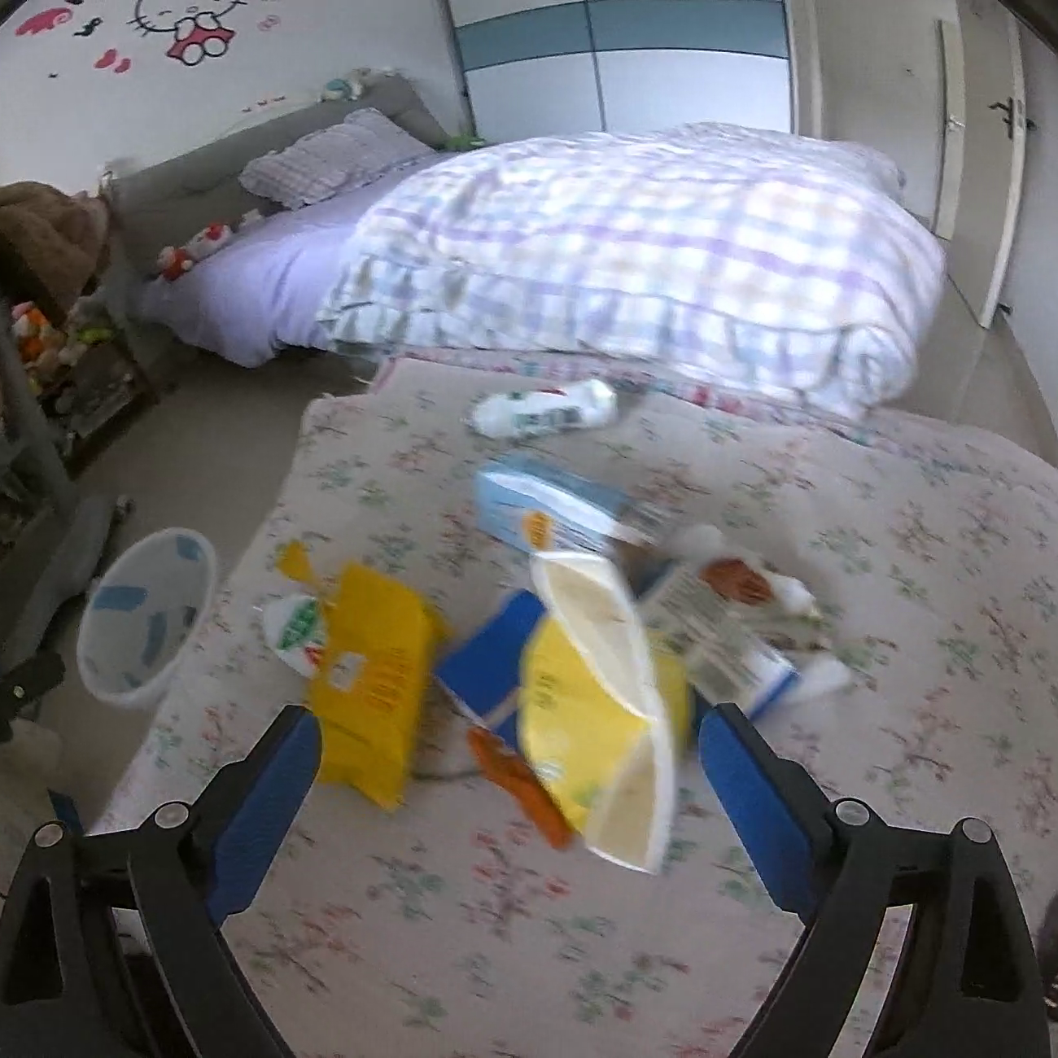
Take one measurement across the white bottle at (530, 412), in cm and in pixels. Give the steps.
True size ≈ 11.6 cm
Opposite edges: (467, 421), (617, 400)
Size in pixels = √((617 − 467)² + (421 − 400)²) = 151 px
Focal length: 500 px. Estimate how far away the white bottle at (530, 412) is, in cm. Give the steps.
Distance = focal length × true size ÷ size in pixels = 500 × 11.6 ÷ 151 = 38.4 cm
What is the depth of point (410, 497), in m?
0.370
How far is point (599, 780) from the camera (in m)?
0.197
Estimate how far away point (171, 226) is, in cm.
100.9
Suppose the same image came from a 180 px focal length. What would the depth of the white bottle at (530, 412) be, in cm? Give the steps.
Distance = focal length × true size ÷ size in pixels = 180 × 11.6 ÷ 151 = 13.8 cm
